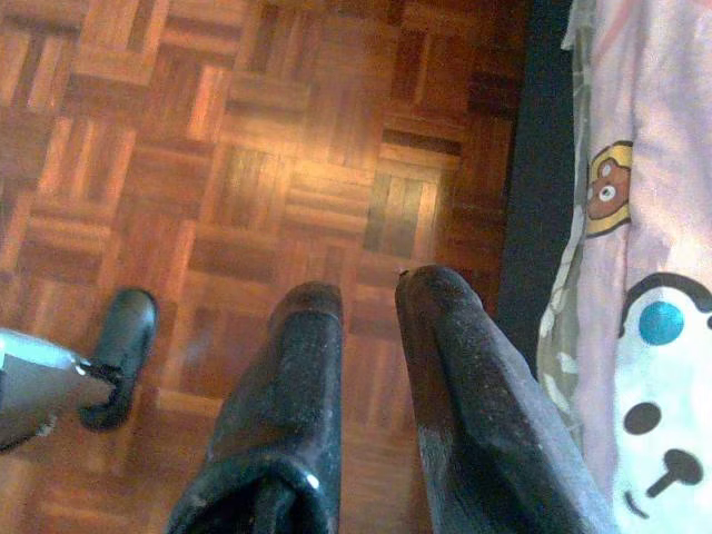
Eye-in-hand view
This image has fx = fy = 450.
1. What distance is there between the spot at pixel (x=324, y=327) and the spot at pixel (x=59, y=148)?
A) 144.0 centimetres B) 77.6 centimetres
B
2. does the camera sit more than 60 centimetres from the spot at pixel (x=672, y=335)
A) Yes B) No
B
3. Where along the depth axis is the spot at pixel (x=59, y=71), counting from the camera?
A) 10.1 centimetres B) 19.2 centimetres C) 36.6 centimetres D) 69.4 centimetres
D
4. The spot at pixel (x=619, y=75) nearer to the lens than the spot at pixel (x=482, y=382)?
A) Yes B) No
B
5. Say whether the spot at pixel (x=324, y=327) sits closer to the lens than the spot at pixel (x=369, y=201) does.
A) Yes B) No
A
